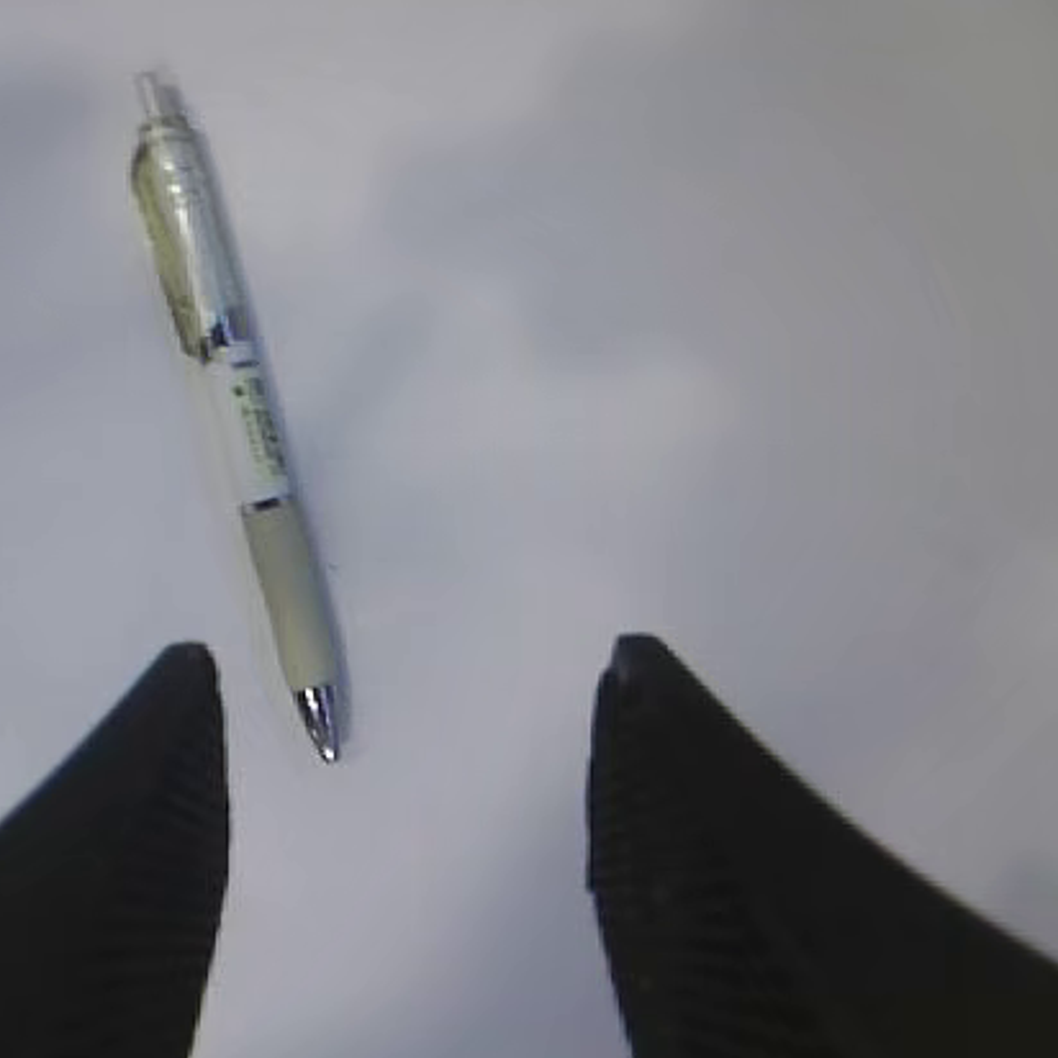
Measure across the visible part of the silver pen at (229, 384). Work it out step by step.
Physical span ≈ 15.3 cm
Opposite edges: (141, 74), (335, 753)
Apparent span = √((335 - 141)² + (753 - 74)²) = 706 px
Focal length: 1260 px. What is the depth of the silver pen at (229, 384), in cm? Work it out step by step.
Depth = focal length × physical span / apparent span = 1260 × 15.3 / 706 = 27.3 cm
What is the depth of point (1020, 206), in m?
0.268
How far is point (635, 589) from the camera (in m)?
0.268
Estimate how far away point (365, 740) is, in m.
0.269
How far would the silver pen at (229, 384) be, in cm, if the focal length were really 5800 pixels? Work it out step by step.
Depth = focal length × physical span / apparent span = 5800 × 15.3 / 706 = 125.7 cm
